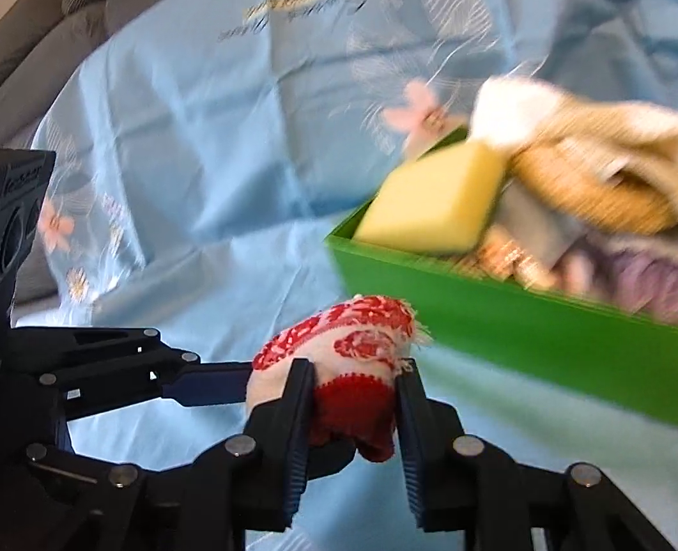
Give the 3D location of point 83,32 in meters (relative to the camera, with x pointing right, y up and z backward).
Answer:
(-0.501, 0.464, -0.526)

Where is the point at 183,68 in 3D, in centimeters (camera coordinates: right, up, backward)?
(-18.7, 24.3, -39.1)

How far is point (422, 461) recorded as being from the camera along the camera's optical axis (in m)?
0.07

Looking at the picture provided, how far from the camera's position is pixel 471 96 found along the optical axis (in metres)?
0.33

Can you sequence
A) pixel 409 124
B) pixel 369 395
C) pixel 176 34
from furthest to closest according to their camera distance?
pixel 176 34
pixel 409 124
pixel 369 395

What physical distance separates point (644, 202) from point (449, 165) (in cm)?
11.0

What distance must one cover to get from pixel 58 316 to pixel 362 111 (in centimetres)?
53.5

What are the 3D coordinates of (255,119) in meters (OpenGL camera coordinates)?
(-0.089, 0.164, -0.384)

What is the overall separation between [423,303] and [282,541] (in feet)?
0.51

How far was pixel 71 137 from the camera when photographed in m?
0.48

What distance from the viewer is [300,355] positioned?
115 mm

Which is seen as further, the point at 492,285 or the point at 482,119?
the point at 482,119

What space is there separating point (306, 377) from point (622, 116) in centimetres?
20.8

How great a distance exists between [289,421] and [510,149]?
188 mm

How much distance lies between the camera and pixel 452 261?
0.676 feet

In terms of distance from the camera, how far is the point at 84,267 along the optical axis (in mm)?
543

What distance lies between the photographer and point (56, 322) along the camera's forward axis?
48.5 cm

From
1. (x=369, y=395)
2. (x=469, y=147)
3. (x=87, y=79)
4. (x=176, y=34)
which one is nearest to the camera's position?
(x=369, y=395)

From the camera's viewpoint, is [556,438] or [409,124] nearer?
[556,438]

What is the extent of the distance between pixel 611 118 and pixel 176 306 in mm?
427

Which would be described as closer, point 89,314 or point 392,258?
point 392,258

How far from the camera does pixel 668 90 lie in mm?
282

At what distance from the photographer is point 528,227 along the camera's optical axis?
20.9cm
